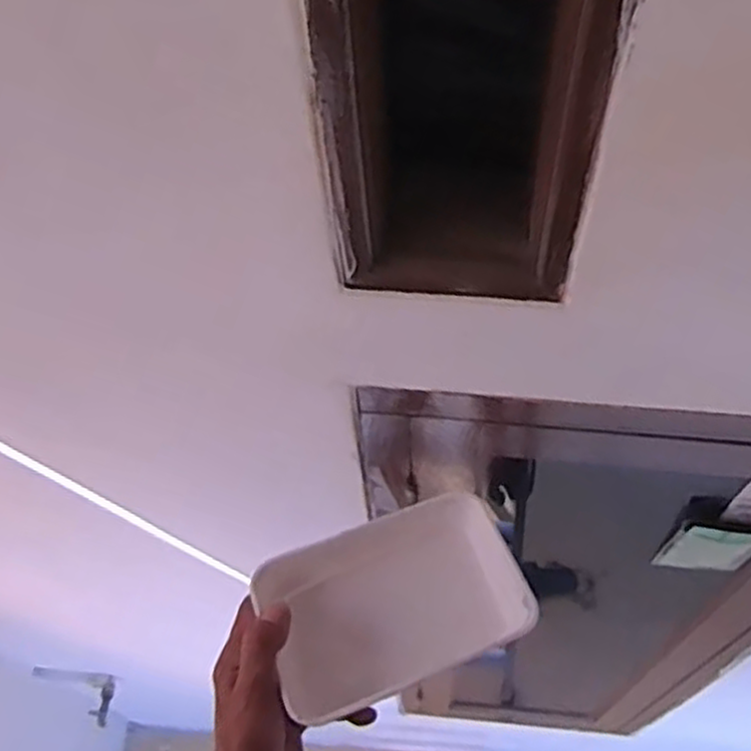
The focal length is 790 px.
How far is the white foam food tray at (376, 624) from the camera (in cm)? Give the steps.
Edges: (275, 662), (521, 570)
Real size: about 17.6 cm
Apparent size = sqrt((521 - 275)^2 + (662 - 570)^2) = 263 px
Depth = focal length * real size / apparent size = 790 * 17.6 / 263 = 52.9 cm
